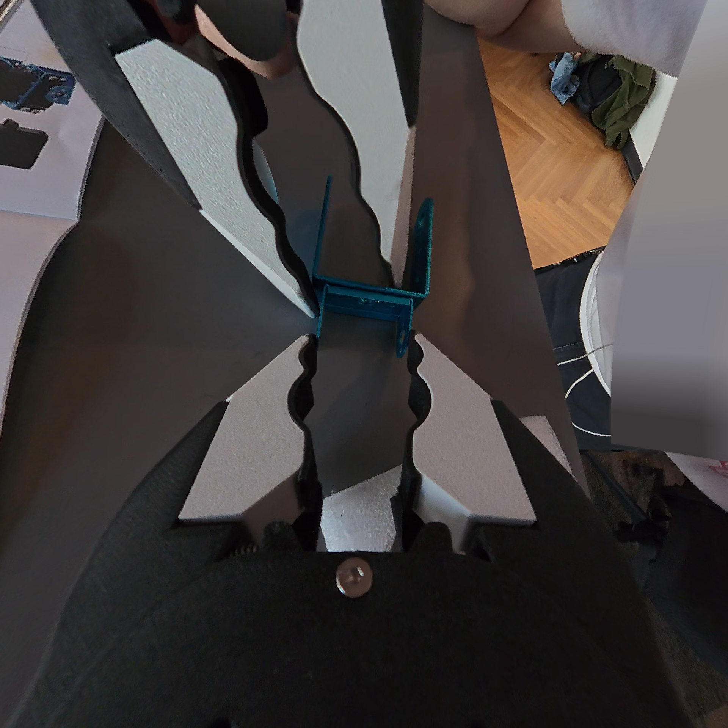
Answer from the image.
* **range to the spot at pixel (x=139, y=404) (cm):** 13.3
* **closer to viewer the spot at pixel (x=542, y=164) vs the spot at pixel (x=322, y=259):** spot at pixel (x=322, y=259)
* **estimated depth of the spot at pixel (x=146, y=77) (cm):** 8.5
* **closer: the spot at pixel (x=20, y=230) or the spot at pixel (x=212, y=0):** spot at pixel (x=212, y=0)
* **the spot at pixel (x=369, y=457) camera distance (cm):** 14.8
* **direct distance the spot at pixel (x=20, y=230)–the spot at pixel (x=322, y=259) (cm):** 13.3
